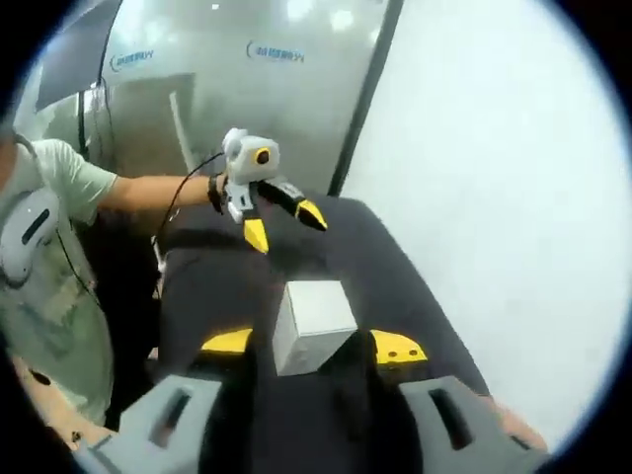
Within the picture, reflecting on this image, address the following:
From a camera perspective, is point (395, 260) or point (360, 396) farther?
point (395, 260)

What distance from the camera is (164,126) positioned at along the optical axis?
0.641 m

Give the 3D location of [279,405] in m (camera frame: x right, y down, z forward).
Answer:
(-0.053, 0.263, 0.242)

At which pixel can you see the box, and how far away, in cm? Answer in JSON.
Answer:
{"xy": [313, 323], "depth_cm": 19.7}

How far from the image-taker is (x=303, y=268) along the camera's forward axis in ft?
1.628

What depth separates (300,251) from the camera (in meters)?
0.542

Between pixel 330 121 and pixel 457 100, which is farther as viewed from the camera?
pixel 330 121

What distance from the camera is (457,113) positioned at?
41.6 cm

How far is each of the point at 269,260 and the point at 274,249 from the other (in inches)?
1.67

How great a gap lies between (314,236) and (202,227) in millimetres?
318

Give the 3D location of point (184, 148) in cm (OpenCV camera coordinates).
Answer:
(-58.4, -39.4, 74.4)

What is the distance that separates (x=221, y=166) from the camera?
0.880 m

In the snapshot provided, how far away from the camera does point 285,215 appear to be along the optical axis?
653mm

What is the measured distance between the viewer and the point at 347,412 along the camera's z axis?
0.251 meters

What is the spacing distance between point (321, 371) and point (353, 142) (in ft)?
3.082

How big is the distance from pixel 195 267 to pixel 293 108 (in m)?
0.742

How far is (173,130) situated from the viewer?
672 millimetres

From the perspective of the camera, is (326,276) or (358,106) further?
(358,106)
